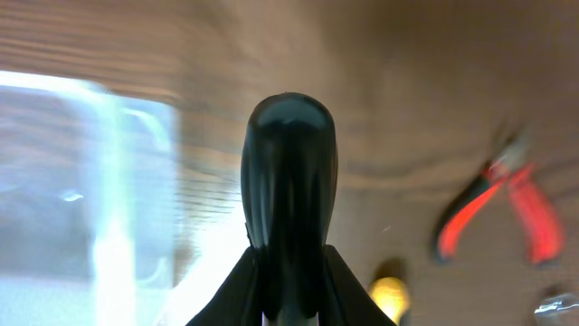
The surface at (x=155, y=301) — depth? Use cm.
=> 25.5 centimeters.
Camera-to-surface at (x=92, y=52) range? Use cm.
=> 21.9 centimeters.
What's the depth to the surface at (x=295, y=296)? Use cm.
=> 7.7 centimeters.
